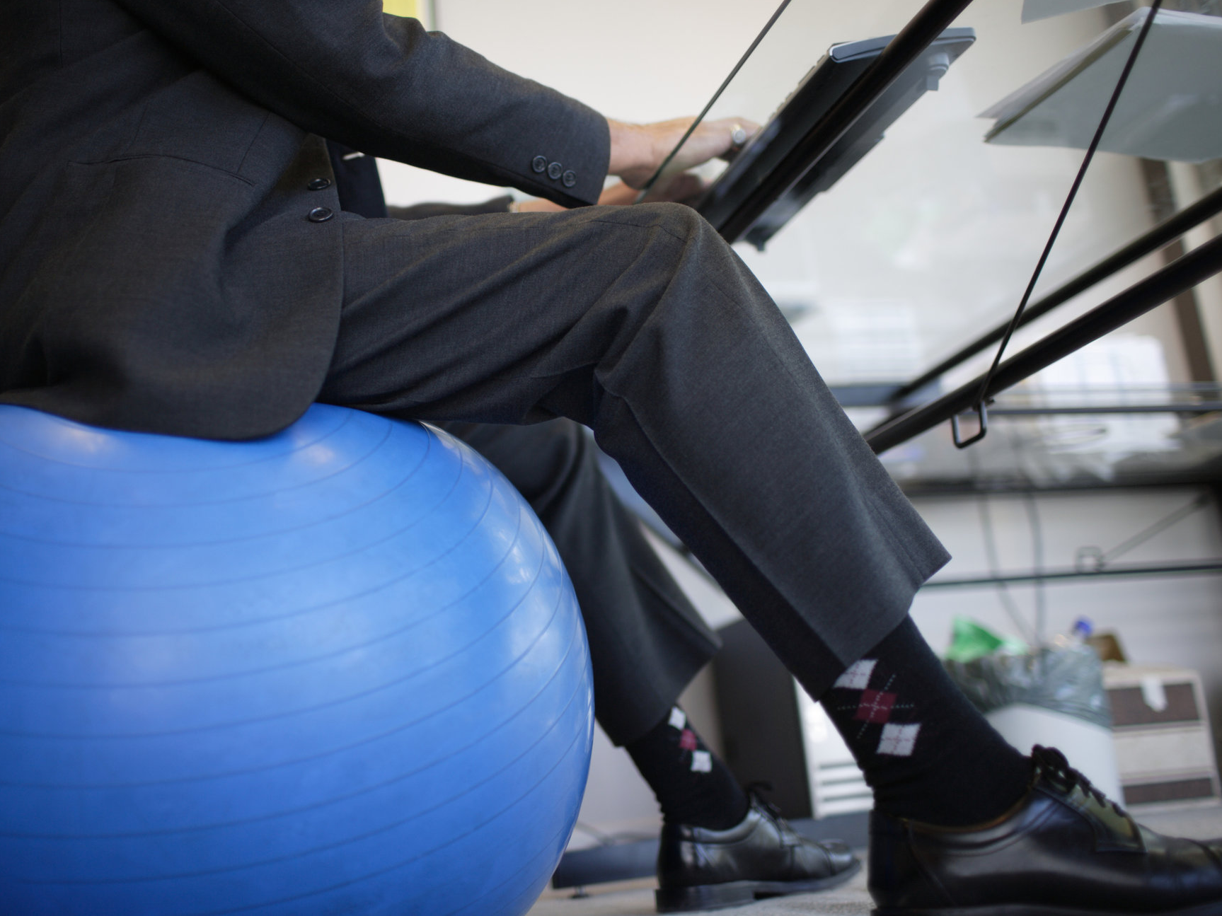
The depth of the argyle sock at pixel x=923, y=737 is 84.9 centimetres.
The camera is separated from the gray dress trouser at pixel x=647, y=400 by 85.8 centimetres.
Measured from the camera, the spot at x=189, y=520 is 77.0 centimetres away.
Measured point to point, the white box at pixel x=1162, y=737 and the argyle sock at pixel x=923, y=737 are 146.2 centimetres apart.
The shoe sole at pixel x=739, y=890 lies at roughly 117.1 centimetres from the camera.
Along the camera's viewing axis, the black leather dress shoe at pixel x=744, y=863 is 118.8 centimetres out.
